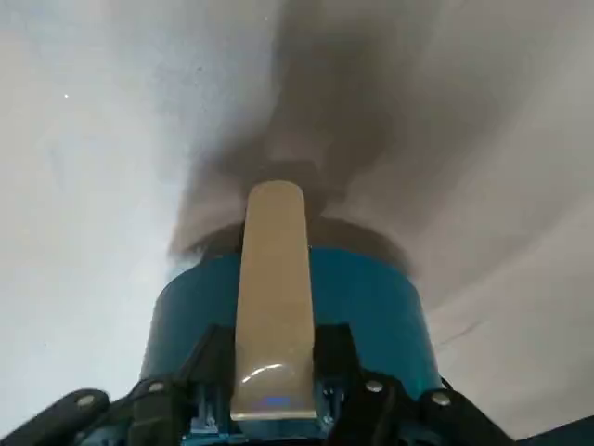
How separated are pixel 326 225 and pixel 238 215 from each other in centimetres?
6.3

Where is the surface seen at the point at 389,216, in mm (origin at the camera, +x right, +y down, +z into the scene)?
(64, -8, 259)

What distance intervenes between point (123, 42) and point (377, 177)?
0.515ft

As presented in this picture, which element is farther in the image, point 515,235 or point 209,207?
point 515,235

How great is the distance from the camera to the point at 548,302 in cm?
36.0

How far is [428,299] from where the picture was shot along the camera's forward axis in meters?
0.347

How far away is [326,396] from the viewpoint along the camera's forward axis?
10.8 centimetres

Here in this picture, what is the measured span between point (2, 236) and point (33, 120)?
0.380 feet

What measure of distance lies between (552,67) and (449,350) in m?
0.352

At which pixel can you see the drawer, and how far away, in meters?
[273,315], 0.133 meters

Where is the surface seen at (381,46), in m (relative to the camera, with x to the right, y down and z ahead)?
(0.040, -0.087, 0.172)

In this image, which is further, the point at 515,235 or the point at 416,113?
the point at 515,235

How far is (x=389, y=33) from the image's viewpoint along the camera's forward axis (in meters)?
0.168

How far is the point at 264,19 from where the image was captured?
0.161 meters

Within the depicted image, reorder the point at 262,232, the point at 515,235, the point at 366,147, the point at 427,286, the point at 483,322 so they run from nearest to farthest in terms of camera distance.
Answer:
1. the point at 262,232
2. the point at 366,147
3. the point at 515,235
4. the point at 427,286
5. the point at 483,322

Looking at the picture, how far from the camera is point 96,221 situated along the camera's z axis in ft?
0.825

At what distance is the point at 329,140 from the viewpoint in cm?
21.0

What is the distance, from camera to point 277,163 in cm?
22.0
